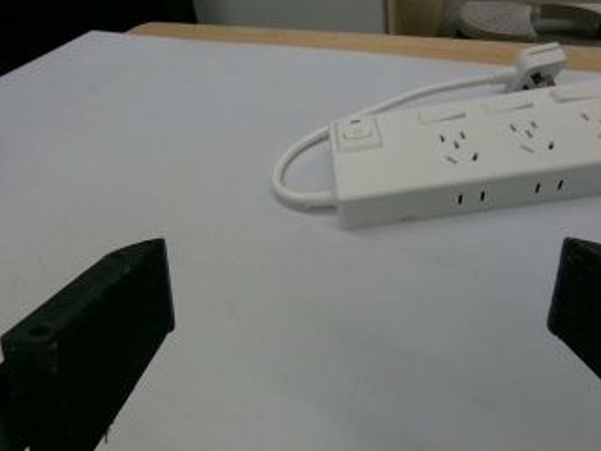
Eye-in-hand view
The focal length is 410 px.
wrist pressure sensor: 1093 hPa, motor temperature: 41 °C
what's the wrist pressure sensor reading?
1093 hPa
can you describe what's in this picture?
a white power strip with its cord and plug lies on a white table, with two dark gripper fingers reaching in from the sides.
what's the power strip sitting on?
a white tabletop
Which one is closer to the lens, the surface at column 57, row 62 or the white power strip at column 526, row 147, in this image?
The white power strip at column 526, row 147
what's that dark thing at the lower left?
it's one of the gripper's black fingers.
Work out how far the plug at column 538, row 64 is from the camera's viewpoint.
28.4 cm
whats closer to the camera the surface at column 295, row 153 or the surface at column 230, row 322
The surface at column 230, row 322
